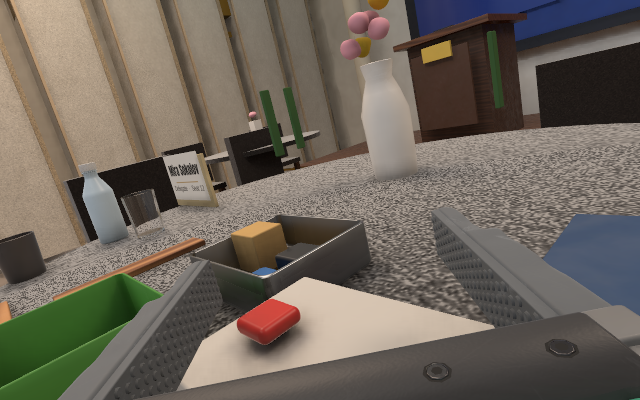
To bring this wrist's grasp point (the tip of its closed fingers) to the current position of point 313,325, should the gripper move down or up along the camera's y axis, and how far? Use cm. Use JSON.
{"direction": "down", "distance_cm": 4.2}

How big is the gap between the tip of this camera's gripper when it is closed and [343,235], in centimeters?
19.4

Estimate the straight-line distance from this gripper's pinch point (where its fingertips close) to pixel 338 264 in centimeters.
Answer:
19.3

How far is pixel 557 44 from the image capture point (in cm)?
460.4

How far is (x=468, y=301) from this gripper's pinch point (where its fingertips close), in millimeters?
174

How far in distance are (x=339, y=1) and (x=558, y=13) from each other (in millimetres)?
3628

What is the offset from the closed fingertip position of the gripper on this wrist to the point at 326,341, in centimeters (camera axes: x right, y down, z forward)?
(0.2, 4.5, 0.8)

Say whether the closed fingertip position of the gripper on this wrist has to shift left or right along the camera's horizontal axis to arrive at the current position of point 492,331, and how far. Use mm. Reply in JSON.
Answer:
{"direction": "right", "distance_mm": 31}

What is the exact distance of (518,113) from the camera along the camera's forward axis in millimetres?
3996

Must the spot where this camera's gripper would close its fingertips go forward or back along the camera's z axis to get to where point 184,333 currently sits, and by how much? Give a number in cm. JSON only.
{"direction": "back", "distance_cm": 4.1}

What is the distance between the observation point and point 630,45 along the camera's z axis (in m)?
1.613

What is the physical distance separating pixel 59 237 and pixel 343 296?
4.945m

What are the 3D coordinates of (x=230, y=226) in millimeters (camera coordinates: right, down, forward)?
(-174, 52, 718)

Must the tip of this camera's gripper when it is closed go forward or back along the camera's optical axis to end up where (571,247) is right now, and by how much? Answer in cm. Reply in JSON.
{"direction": "forward", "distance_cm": 9.7}

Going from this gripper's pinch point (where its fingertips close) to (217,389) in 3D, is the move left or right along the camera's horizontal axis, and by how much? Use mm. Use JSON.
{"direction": "left", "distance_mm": 21}

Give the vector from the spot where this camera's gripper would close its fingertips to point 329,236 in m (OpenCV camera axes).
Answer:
(0.010, 0.016, 0.266)

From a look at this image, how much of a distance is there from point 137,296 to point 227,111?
18.164ft

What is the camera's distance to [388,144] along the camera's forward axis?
2.498 feet

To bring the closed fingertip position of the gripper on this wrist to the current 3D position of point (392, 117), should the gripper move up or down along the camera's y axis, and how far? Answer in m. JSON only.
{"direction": "up", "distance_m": 0.195}

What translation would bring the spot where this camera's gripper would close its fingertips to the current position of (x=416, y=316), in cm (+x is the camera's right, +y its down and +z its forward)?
(4.9, 3.3, 1.0)
